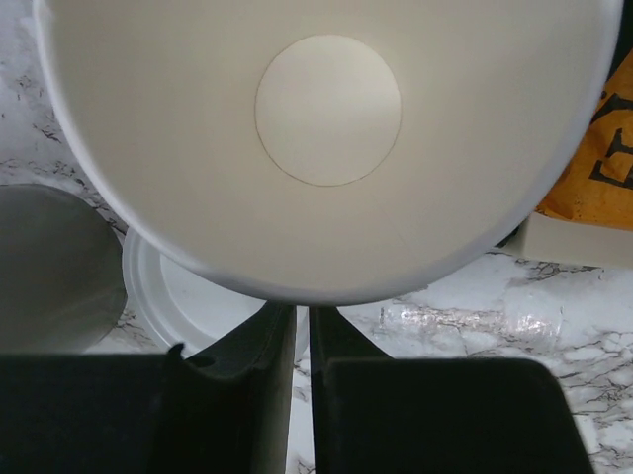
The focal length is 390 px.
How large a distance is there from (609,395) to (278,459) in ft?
0.801

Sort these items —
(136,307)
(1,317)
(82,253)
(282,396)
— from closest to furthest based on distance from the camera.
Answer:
(282,396) → (1,317) → (82,253) → (136,307)

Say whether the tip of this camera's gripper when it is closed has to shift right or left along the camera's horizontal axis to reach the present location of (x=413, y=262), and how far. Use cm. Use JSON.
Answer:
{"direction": "right", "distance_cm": 2.3}

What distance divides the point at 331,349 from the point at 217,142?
0.073m

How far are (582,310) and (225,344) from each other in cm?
23.4

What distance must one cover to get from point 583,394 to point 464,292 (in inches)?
4.18

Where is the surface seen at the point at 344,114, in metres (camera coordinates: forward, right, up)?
(0.155, 0.010, 0.051)

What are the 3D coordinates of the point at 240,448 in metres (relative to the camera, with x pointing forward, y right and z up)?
(0.063, -0.013, -0.034)

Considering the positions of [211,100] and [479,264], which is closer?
[211,100]

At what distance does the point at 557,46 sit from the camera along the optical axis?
0.207ft

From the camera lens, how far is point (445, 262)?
64 millimetres

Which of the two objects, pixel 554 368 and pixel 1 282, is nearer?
pixel 1 282

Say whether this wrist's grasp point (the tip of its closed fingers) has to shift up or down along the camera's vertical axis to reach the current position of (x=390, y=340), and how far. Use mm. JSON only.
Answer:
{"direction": "down", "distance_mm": 42}

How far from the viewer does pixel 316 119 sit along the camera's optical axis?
155 millimetres

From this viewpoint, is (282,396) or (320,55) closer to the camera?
(282,396)

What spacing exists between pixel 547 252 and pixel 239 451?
7.40 inches

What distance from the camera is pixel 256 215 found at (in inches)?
3.97

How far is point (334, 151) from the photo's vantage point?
0.514 ft

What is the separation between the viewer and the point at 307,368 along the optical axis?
24.1 centimetres

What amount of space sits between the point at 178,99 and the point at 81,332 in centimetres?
15.0

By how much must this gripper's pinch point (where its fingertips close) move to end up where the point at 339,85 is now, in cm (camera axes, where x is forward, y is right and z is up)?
(0.4, 1.5, 8.1)

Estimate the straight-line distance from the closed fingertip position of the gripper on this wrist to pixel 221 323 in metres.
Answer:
0.089

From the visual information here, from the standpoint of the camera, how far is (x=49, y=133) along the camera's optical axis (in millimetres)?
214

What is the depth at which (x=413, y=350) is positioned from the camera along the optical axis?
239 mm

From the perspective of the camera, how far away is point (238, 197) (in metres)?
0.105

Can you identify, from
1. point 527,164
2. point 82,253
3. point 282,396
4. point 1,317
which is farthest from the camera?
point 82,253

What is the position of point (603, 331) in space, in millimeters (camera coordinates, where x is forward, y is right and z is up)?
(236, 175, -55)
